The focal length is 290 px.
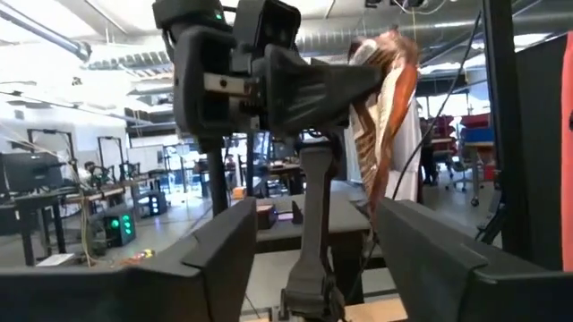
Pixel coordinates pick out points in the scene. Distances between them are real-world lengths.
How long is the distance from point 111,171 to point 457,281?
220.88 inches

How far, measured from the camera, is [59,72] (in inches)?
171.96

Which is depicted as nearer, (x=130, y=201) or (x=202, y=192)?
(x=130, y=201)

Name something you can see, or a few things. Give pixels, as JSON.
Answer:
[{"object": "packet", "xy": [385, 116]}]

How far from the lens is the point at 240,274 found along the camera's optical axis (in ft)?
0.275

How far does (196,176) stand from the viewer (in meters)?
5.559

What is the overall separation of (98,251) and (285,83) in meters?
4.700

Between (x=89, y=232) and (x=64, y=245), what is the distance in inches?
13.11

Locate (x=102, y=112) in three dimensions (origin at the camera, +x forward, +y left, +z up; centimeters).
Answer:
(489.0, 317.1, 88.2)

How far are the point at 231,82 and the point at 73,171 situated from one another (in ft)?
15.066

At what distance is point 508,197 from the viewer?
0.485m

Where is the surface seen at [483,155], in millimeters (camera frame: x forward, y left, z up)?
(4519, -3067, 140)

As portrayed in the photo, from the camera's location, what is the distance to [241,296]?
0.282 ft

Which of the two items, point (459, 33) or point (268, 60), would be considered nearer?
point (268, 60)

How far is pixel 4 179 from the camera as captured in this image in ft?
10.360

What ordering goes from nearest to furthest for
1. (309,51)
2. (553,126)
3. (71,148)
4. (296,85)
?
1. (296,85)
2. (553,126)
3. (309,51)
4. (71,148)

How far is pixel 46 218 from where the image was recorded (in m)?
3.765

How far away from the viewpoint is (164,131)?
5.315m
